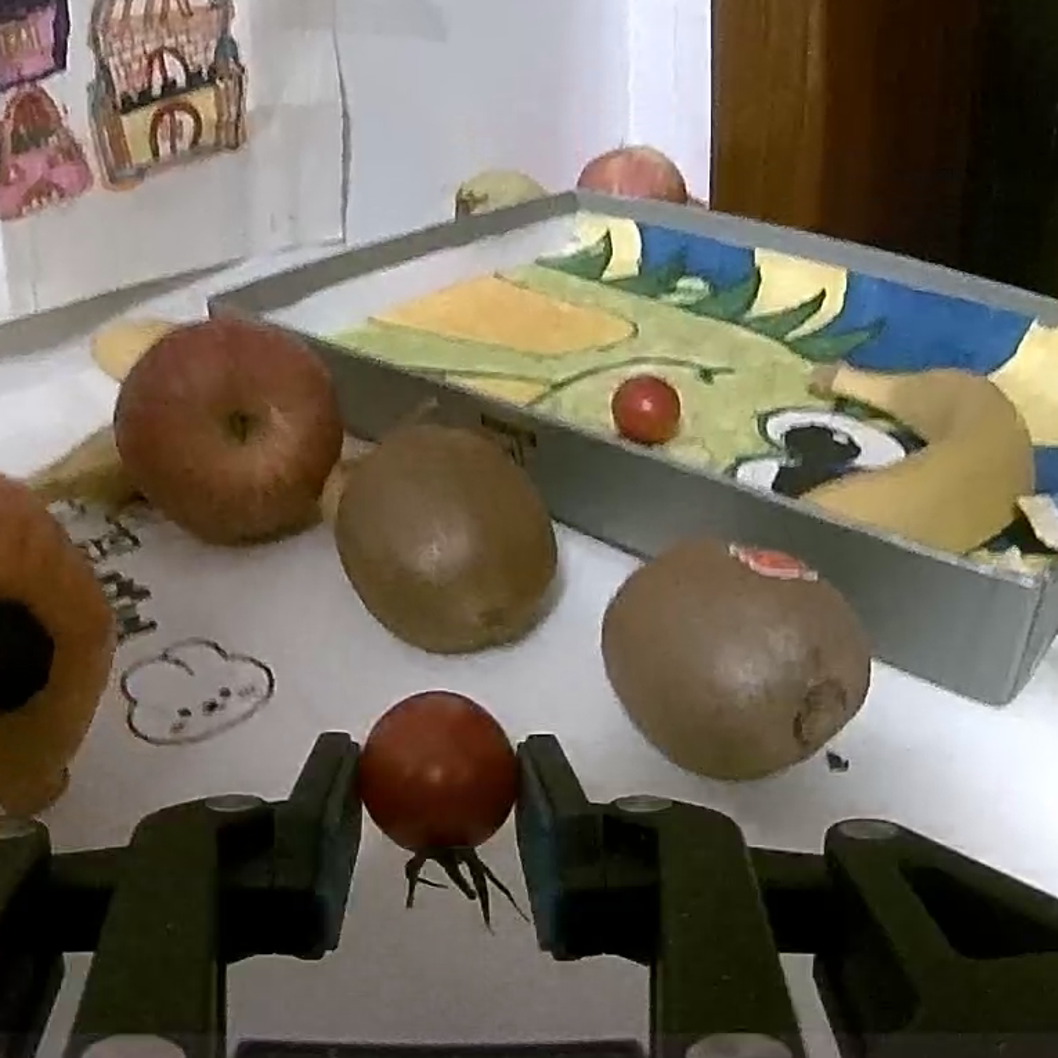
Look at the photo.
(1) The reddish apple located at (x=230, y=419) — how wide is it in reality? Answer in inches. Reply in plain English.
Solution: I'd estimate 2.7 in.
(2) What is the depth value of the banana located at (x=960, y=488)? Answer in inches. Reply in plain English.
Solution: It's roughly 10.8 in from the lens.
(3) Measure the shallow grey tray located at (x=967, y=625) to the reddish apple located at (x=230, y=419), straight line. Answer in inches. Reply in plain English.
Solution: About 8.3 in, straight-line.
(4) Given the reddish apple located at (x=230, y=419) and the shallow grey tray, return the one farther from the camera. Reply in plain English.
Solution: The reddish apple.
